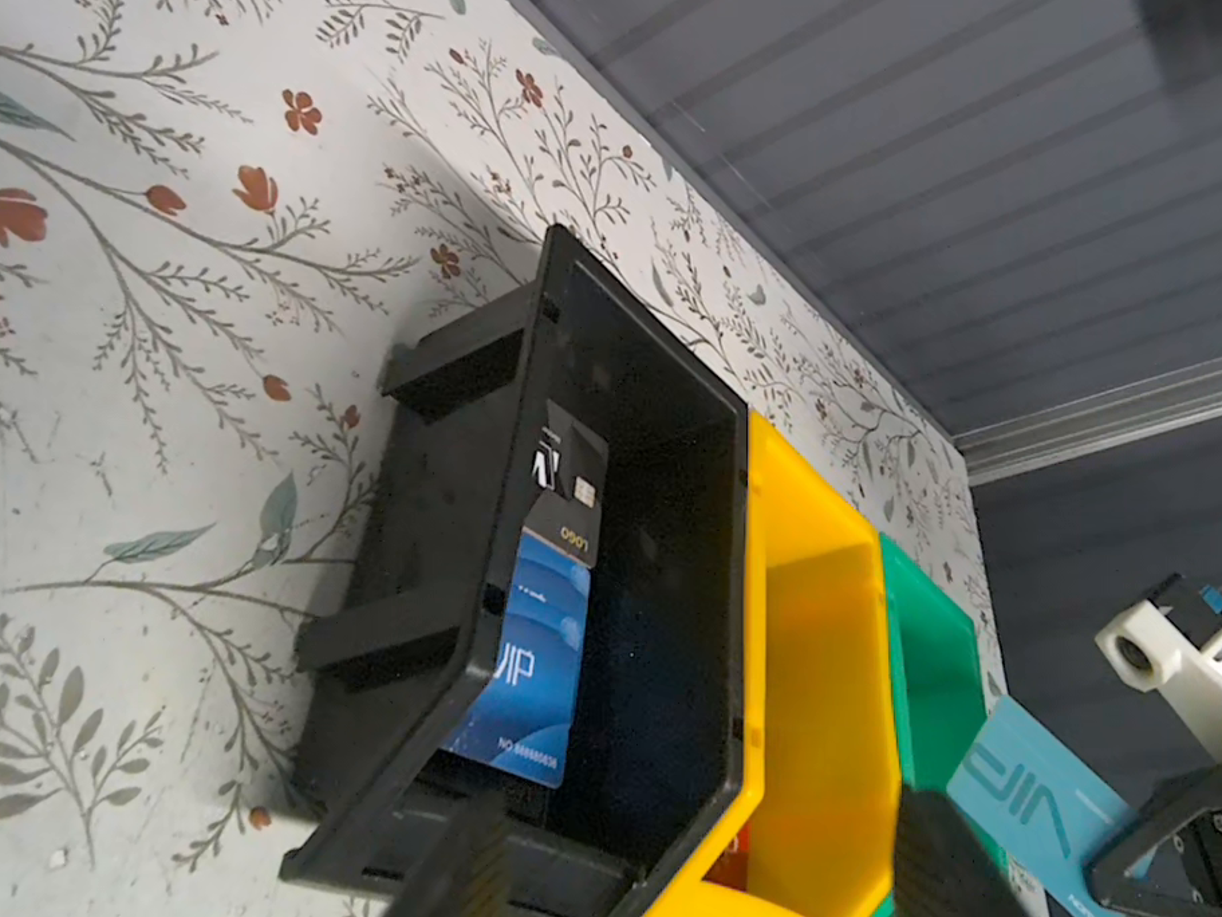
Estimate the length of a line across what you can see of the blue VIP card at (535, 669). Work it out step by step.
Physical size ~ 7.3 cm
Edge pixels: (500, 768), (576, 559)
Apparent size = sqrt((576 - 500)**2 + (768 - 559)**2) = 222 px
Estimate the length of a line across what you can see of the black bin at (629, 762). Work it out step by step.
Physical size ~ 12.9 cm
Edge pixels: (364, 540), (743, 621)
Apparent size = sqrt((743 - 364)**2 + (621 - 540)**2) = 388 px
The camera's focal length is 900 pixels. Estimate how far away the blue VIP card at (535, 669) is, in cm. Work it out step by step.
Depth = focal length * physical size / apparent size = 900 * 7.3 / 222 = 29.6 cm
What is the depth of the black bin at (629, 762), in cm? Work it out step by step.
Depth = focal length * physical size / apparent size = 900 * 12.9 / 388 = 29.9 cm
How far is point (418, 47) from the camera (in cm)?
38.9
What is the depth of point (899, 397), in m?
0.771
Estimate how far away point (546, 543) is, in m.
0.330
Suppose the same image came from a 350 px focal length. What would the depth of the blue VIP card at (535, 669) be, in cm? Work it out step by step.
Depth = focal length * physical size / apparent size = 350 * 7.3 / 222 = 11.5 cm
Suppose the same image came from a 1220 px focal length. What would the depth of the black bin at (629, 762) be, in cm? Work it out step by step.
Depth = focal length * physical size / apparent size = 1220 * 12.9 / 388 = 40.6 cm
